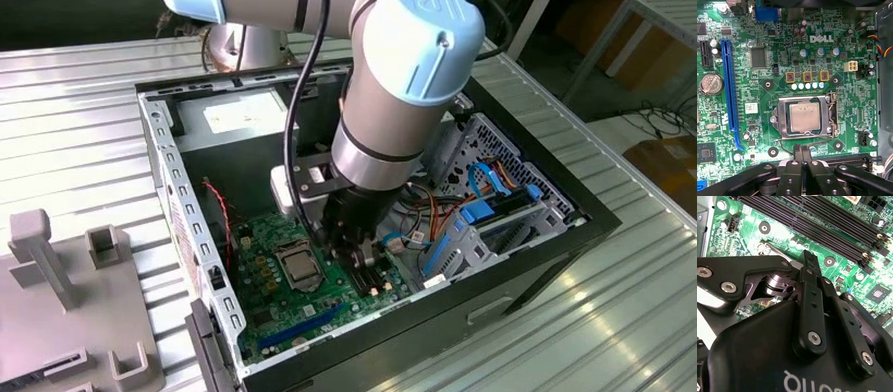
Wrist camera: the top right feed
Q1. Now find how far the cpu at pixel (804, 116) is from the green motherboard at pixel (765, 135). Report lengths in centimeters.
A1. 5 centimeters

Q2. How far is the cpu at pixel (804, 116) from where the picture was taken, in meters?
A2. 0.18 meters

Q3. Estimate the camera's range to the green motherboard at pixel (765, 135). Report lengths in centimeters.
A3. 18 centimeters

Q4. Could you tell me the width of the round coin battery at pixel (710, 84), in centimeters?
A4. 2 centimeters

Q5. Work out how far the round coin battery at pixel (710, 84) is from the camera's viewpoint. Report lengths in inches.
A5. 6 inches

